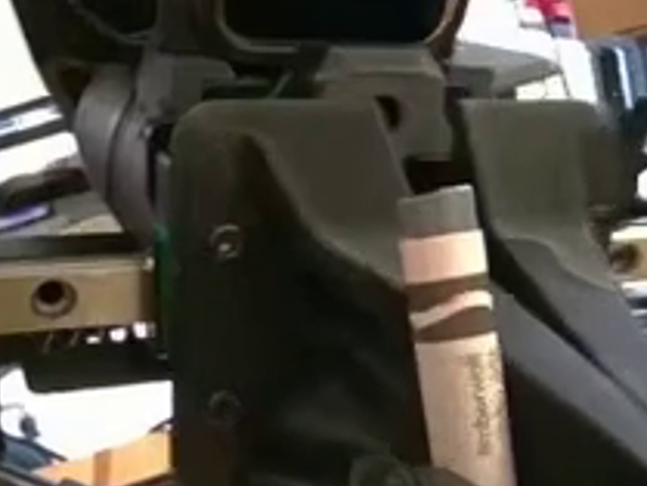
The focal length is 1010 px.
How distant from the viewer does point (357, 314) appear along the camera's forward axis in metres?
0.14

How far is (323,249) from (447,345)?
0.03 m

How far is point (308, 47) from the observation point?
0.581 ft

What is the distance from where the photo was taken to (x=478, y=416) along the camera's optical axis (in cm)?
11.7

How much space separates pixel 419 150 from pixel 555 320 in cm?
4.6

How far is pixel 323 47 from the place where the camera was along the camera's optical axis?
0.583 feet

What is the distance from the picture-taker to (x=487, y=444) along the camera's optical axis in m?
0.12

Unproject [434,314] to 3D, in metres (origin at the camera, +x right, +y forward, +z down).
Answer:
(0.013, 0.119, 0.009)

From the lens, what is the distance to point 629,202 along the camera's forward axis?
19.3 centimetres

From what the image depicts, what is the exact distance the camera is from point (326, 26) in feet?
0.58

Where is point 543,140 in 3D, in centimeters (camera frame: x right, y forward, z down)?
(3.8, 17.5, -1.7)

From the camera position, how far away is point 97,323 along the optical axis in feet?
0.50

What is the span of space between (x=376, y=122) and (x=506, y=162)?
0.03 m
